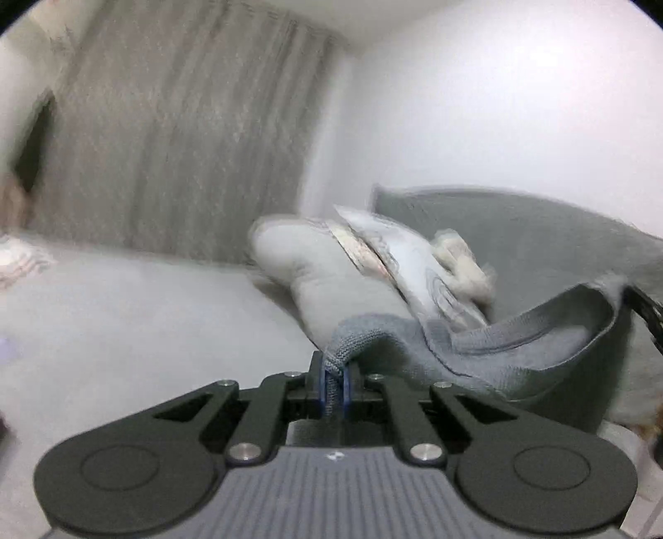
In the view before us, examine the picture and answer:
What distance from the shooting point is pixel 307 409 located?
93 millimetres

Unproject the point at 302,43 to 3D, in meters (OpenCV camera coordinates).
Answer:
(-0.291, -2.221, 2.155)

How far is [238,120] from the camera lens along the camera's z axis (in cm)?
214.8

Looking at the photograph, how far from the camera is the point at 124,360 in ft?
1.638

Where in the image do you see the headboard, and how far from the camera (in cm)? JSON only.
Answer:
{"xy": [518, 232], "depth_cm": 101.6}

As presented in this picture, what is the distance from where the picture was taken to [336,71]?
8.002ft

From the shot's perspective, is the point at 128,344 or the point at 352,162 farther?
the point at 352,162

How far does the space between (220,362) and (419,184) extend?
146.4 centimetres

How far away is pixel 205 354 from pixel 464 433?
2.176 ft

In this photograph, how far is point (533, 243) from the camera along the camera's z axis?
954 millimetres

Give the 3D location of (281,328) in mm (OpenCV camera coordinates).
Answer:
(-158, 124, 918)

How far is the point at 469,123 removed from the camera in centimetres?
134.7

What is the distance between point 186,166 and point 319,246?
5.689 feet

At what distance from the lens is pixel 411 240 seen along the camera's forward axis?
1.053 m

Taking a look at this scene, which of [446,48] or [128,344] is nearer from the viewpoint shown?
[128,344]

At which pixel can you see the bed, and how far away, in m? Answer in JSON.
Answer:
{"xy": [124, 324], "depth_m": 0.635}

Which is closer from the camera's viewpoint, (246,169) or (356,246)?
(356,246)

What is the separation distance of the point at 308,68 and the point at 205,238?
1.776 metres

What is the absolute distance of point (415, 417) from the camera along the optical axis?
7.5 cm
